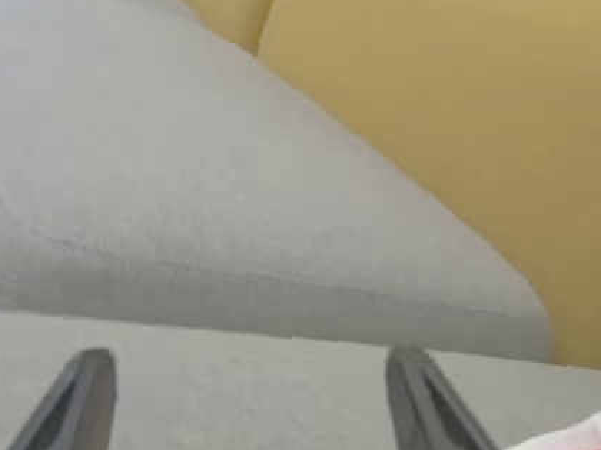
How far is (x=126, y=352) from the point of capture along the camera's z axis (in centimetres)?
28.4

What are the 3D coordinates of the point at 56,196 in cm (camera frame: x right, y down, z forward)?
(-17.0, -2.0, 48.2)

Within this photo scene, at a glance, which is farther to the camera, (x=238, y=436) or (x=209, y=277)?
(x=209, y=277)

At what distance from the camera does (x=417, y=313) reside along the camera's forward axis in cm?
58.4

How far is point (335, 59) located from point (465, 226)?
1.821ft

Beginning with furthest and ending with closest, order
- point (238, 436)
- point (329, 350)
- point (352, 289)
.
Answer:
point (352, 289) → point (329, 350) → point (238, 436)

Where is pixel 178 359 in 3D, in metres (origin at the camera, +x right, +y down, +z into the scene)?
(-0.052, 0.057, 0.290)

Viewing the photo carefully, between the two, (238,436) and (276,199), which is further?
(276,199)

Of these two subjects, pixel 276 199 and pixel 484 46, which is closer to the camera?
pixel 276 199

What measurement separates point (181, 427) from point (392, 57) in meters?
0.954

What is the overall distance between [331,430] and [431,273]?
35.8cm

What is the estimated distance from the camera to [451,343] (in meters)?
0.602

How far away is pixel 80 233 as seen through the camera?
46.2 cm

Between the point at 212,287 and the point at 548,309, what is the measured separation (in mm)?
424

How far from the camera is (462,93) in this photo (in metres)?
0.961

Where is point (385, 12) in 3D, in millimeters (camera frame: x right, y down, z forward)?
(131, -333, 1168)

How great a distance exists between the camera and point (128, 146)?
0.577 m

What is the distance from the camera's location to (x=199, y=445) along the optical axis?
0.777ft

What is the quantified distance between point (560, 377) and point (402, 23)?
2.571 ft

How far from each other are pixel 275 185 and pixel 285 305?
0.441 ft

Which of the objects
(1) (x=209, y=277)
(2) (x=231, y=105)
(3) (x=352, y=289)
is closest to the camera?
(1) (x=209, y=277)

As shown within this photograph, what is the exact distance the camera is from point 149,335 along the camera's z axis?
30.5 centimetres

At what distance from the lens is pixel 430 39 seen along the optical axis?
1.053 meters
